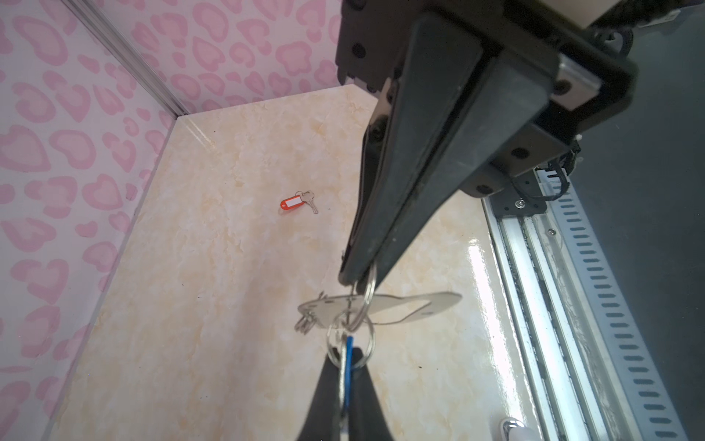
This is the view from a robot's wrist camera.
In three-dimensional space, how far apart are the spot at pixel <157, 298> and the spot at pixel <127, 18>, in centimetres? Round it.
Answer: 56
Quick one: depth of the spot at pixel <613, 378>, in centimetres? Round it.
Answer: 28
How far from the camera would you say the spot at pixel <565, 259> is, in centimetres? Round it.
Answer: 34
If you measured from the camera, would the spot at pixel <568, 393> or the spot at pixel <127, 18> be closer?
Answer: spot at pixel <568, 393>
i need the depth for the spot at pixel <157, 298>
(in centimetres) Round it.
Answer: 45
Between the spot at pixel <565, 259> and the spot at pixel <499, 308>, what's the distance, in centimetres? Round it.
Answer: 12
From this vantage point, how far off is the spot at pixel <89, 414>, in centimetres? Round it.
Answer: 39
